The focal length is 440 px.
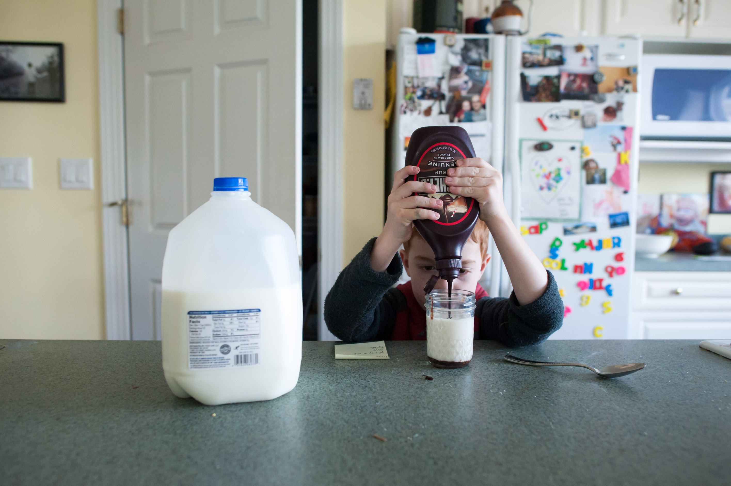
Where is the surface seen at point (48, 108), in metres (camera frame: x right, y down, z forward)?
(-1.33, -0.56, 1.83)

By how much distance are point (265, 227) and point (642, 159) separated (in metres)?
2.12

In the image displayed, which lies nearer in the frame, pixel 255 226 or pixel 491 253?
pixel 255 226

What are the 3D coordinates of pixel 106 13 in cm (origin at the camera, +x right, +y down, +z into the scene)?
(-105, -93, 176)

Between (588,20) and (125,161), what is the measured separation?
2.14 m

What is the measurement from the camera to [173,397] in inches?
20.6

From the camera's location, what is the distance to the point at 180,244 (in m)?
0.49

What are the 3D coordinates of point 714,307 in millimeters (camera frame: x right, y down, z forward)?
(1537, 285, 1927)

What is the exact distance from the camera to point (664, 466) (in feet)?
1.25

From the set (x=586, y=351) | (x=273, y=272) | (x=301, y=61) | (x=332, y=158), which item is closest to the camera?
(x=273, y=272)

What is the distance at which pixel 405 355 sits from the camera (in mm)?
683

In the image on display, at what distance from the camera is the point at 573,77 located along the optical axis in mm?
1759

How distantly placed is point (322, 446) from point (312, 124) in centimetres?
270

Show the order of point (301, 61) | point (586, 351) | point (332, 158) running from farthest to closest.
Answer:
point (332, 158), point (301, 61), point (586, 351)

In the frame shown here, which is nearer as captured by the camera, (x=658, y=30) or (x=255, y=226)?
(x=255, y=226)

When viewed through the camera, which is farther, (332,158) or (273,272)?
(332,158)

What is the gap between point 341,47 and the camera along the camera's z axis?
1.81 meters

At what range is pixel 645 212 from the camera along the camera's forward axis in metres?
2.37

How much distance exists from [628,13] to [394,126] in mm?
1226

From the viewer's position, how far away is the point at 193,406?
19.6 inches

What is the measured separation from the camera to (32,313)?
73.7 inches

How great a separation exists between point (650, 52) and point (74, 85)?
2.68 meters

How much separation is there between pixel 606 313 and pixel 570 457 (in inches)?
63.7
